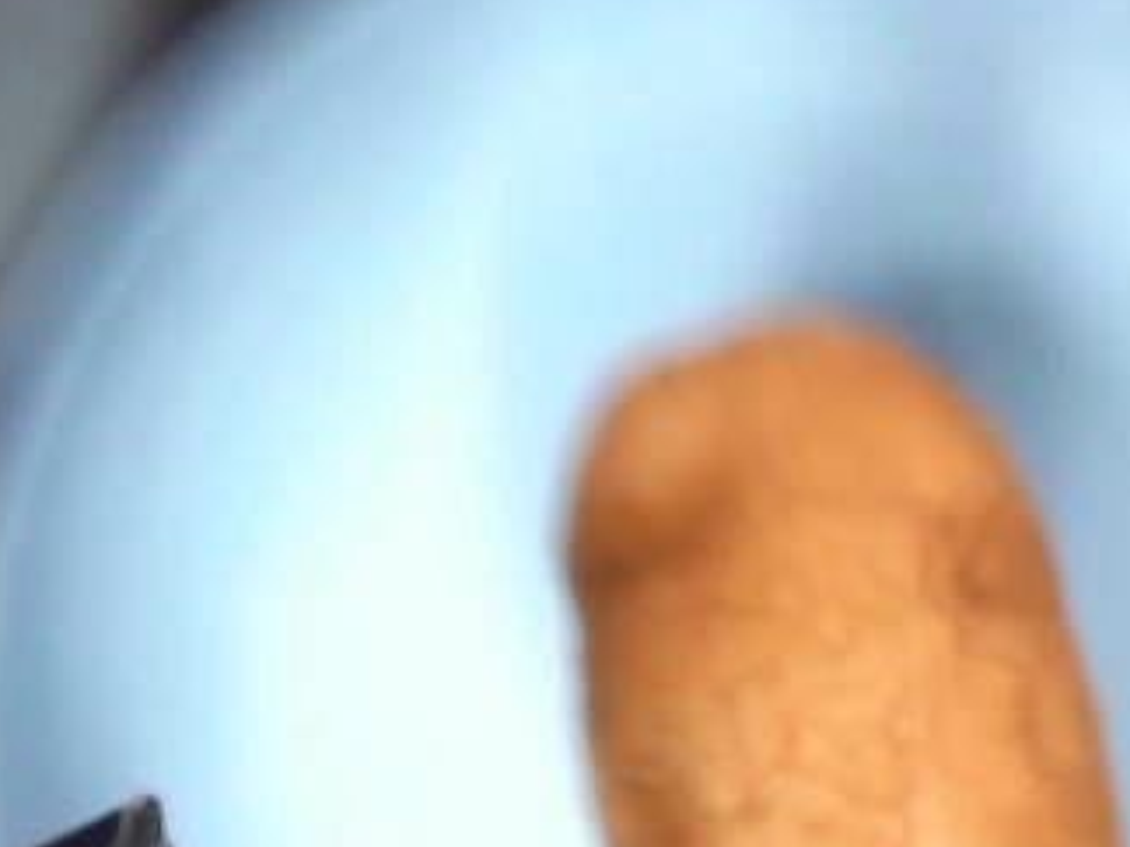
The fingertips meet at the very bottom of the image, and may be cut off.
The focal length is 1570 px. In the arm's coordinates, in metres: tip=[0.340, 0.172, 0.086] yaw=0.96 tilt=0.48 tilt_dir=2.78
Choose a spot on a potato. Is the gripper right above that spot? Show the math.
Potato: at (851, 740)
Where the gripper would land: (755, 823)
Offset right in the image ≈ 0.009 m
Offset up in the image ≈ 0.008 m
Image right, in the arm's axes = (cos(yaw), sin(yaw)) = (cos(0.96), sin(0.96)) = (0.574, 0.819)
Image up, in the arm's axes = (-sin(yaw), cos(yaw)) = (-0.819, 0.574)
Move = offset right × image right + offset up × image up = 0.009 × (0.574, 0.819) + 0.008 × (-0.819, 0.574) = (-0.001, 0.012) m
New position = tip + move = (0.340, 0.172) + (-0.001, 0.012) = (0.339, 0.184) m
Length of the move = √((-0.001)² + 0.012²) = 0.012 m
Lined up (within 0.02 m)? 0.012 < 0.02, so yes
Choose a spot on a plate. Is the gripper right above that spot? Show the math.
Plate: at (292, 505)
Where the gripper would land: (755, 823)
Offset right in the image ≈ -0.068 m
Offset up in the image ≈ 0.036 m
Image right, in the arm's axes = (cos(yaw), sin(yaw)) = (cos(0.96), sin(0.96)) = (0.574, 0.819)
Image up, in the arm's axes = (-sin(yaw), cos(yaw)) = (-0.819, 0.574)
Move = offset right × image right + offset up × image up = -0.068 × (0.574, 0.819) + 0.036 × (-0.819, 0.574) = (-0.069, -0.035) m
New position = tip + move = (0.340, 0.172) + (-0.069, -0.035) = (0.271, 0.137) m
Length of the move = √((-0.069)² + (-0.035)²) = 0.077 m
Lined up (within 0.02 m)? 0.077 ≥ 0.02, so no
